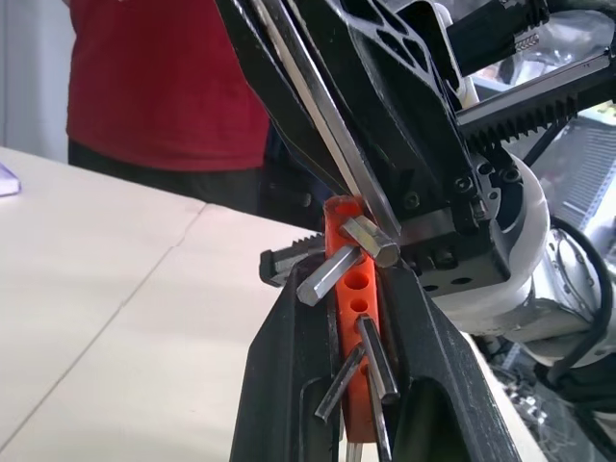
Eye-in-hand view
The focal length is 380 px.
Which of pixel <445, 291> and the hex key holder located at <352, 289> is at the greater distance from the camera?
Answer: Pixel <445, 291>
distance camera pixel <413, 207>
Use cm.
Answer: About 9.4 centimetres
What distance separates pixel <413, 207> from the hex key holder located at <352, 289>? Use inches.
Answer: About 1.3 inches
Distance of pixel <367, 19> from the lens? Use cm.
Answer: About 7.6 centimetres
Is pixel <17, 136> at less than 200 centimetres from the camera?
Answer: Yes
